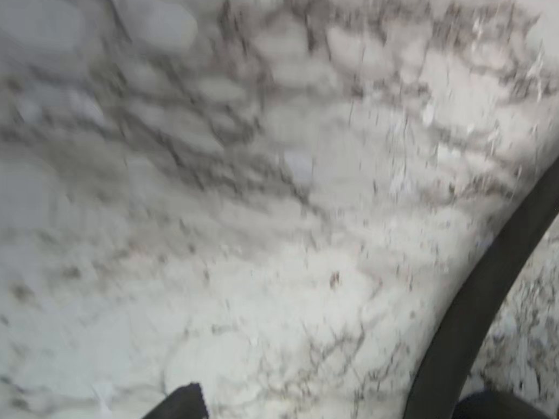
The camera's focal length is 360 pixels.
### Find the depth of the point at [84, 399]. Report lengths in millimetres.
178

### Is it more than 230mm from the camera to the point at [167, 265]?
No.

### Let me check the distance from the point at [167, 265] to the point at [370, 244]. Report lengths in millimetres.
97

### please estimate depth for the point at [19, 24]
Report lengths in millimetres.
169

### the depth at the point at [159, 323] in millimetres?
181

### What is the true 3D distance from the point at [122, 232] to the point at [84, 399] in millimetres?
65

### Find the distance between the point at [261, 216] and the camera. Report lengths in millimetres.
186

